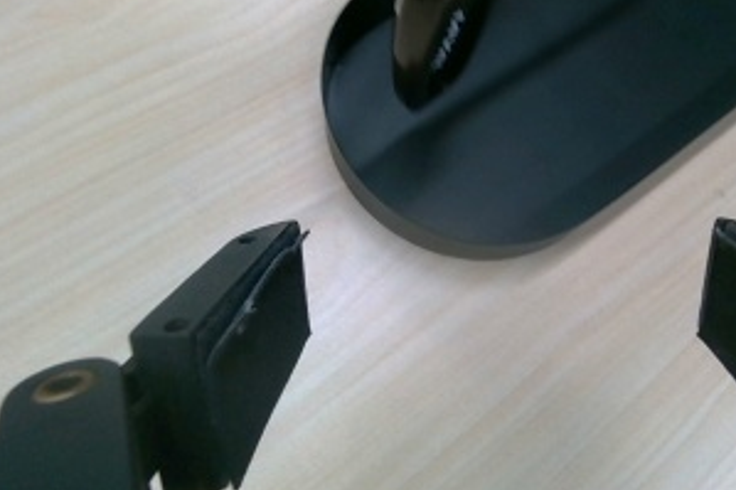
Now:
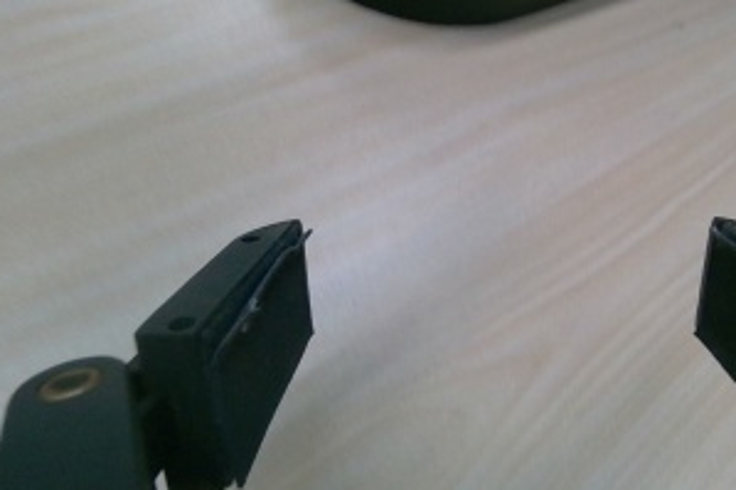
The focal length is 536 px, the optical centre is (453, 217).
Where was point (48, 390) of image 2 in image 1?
on the gripper
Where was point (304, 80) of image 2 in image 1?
[407, 344]
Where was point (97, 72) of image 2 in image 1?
hidden
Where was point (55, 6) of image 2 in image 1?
hidden
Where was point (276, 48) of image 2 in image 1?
[383, 317]
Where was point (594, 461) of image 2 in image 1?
out of view
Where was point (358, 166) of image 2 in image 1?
[458, 418]
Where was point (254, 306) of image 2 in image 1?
on the gripper
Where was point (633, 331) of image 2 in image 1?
out of view
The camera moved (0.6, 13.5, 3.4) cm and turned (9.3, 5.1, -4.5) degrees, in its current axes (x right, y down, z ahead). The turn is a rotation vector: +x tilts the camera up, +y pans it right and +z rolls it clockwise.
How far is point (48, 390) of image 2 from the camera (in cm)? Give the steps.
Same point in image 1: it moves with the camera, so can't triangulate
Depth by eye: about 6.1 cm
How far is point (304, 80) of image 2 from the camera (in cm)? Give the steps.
Same point in image 1: (407, 344)
Lens distortion: small
Without the rotation = (407, 344) rotated by (-9.3, -5.1, 4.5) degrees = (340, 436)
Disparity in y = 436 - 80 = 356 px
Pixels from centre = 436 - 217 = 219 px
Depth = (focal length * move down - pixels from centre * move ahead) / disparity = (536 * 13.5 - 219 * 3.4) / 356 = (7236 - 744.6) / 356 = 6491.4 / 356 = 18.2 cm
